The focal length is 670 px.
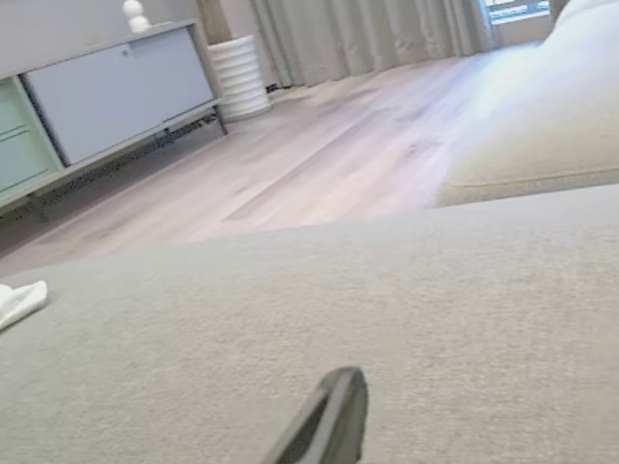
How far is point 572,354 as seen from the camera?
0.839 feet

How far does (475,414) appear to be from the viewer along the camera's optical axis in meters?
0.244

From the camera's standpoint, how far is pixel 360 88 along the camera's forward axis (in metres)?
3.642

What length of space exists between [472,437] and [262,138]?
113.70 inches

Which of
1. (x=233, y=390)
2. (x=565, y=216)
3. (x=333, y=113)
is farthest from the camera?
(x=333, y=113)

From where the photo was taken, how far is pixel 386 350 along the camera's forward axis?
30.8 cm

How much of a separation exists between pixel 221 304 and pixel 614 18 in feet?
3.478

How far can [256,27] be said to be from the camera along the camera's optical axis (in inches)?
171.91

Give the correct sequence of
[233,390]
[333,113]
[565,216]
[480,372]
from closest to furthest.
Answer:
[480,372], [233,390], [565,216], [333,113]

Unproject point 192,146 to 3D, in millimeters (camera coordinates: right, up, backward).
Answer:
(-508, 377, -3366)

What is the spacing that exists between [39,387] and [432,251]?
0.757 feet

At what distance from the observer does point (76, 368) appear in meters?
0.413

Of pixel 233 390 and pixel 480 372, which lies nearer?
pixel 480 372

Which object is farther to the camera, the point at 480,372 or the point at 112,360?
the point at 112,360

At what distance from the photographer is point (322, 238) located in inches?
19.78

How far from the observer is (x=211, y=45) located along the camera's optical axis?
12.226 ft

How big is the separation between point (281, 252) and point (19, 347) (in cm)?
17.4

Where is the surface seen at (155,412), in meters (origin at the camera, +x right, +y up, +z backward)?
(-0.071, -0.085, -0.333)

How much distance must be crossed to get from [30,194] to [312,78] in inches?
81.94

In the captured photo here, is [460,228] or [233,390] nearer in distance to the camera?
[233,390]

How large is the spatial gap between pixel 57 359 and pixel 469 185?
1.347 ft

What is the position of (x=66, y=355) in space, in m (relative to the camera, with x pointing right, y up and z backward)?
(-0.139, -0.075, -0.433)

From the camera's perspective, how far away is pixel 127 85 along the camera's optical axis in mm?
2928
